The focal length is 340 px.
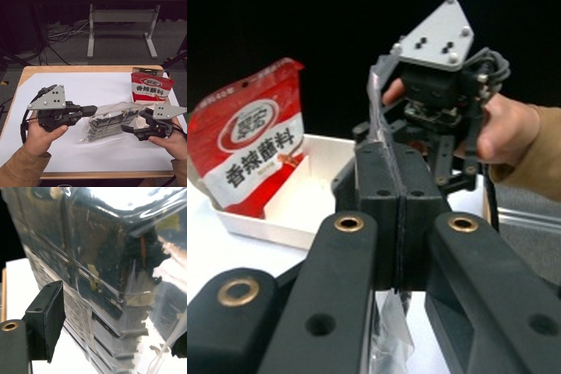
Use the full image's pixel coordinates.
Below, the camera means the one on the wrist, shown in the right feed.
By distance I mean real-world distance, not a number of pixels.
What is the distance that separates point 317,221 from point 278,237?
64 mm

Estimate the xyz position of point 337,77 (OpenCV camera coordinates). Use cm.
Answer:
(-10.3, -30.7, 93.8)

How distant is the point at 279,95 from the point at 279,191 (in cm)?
12.6

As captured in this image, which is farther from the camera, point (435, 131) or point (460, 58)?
point (435, 131)

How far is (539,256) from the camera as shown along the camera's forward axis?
4.278ft

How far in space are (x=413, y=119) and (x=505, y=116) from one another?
0.272 feet

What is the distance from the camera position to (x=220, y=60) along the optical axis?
1119mm

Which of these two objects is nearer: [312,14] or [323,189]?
[323,189]

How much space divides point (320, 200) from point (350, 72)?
52.7 centimetres

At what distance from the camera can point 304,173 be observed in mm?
508

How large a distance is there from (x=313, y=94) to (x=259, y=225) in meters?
0.658

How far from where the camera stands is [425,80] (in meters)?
0.257

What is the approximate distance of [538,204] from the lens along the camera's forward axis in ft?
5.034

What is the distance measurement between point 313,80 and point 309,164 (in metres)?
0.537

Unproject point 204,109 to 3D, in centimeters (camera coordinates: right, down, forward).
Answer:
(-17.2, -7.8, 33.4)

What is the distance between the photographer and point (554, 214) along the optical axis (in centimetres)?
148.7

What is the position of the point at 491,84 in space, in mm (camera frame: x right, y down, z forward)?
(89, -78, 259)

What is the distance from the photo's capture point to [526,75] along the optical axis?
2.672 feet

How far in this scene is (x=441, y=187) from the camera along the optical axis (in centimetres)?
23.4

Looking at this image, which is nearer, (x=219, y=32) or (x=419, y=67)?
(x=419, y=67)

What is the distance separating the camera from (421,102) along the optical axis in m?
0.277

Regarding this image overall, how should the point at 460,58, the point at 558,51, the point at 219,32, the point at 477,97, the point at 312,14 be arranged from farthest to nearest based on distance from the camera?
the point at 219,32
the point at 312,14
the point at 558,51
the point at 477,97
the point at 460,58

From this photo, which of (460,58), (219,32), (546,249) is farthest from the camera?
(546,249)
